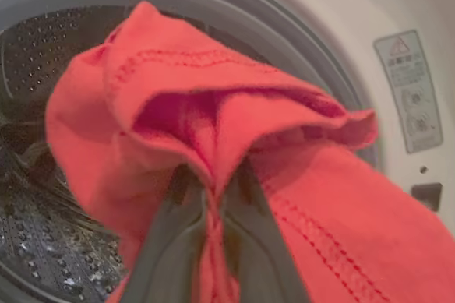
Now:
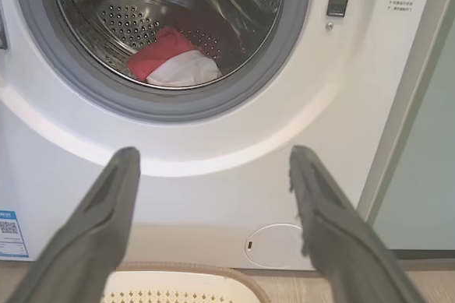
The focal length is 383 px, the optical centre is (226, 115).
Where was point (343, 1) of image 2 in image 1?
[435, 188]
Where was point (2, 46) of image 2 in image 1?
out of view
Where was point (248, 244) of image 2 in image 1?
out of view
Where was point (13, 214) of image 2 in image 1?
out of view
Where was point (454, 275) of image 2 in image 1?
out of view
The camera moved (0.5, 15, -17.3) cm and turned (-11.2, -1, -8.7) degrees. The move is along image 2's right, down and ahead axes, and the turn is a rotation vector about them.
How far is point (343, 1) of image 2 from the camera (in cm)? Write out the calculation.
Same point in image 1: (435, 188)
Lens distortion: small
Without the rotation = (435, 188) rotated by (11.2, 1, 8.7) degrees = (431, 143)
Disparity in y = 143 - 1 = 142 px
Pixels from centre = 143 - 115 = 28 px
Depth = (focal length * move down - pixels from centre * move ahead) / disparity = (383 * 15 - 28 * (-17.3)) / 142 = (5745 - (-484.4)) / 142 = 6229.4 / 142 = 43.9 cm
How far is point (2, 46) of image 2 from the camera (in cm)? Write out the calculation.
Same point in image 1: out of view, so can't triangulate
Depth ~ 44.8 cm
